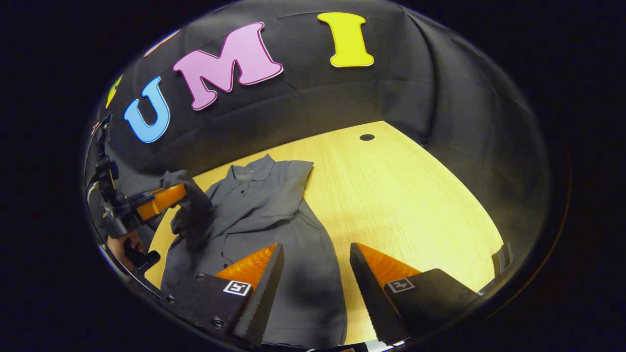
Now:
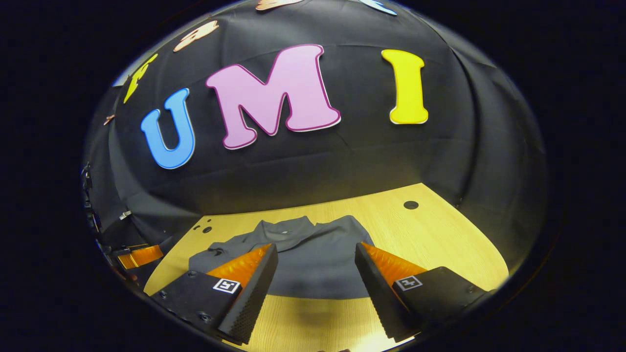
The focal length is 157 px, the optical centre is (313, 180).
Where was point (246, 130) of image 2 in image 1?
[208, 93]
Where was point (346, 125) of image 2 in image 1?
[290, 73]
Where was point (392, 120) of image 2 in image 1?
[333, 64]
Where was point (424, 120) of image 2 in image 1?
[370, 63]
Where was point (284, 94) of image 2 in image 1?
[234, 60]
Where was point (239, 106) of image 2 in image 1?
[200, 77]
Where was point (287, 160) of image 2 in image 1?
[245, 109]
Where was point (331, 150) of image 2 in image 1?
[281, 96]
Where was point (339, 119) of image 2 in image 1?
[282, 69]
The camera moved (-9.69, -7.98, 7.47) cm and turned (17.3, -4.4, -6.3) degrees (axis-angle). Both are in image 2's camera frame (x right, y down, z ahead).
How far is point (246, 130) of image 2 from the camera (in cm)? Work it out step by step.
Same point in image 1: (208, 93)
Lens distortion: too large to triangulate
Depth by eye ≈ 39.4 cm
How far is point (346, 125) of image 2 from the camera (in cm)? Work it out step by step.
Same point in image 1: (290, 73)
Lens distortion: too large to triangulate
Depth by eye ≈ 40.4 cm
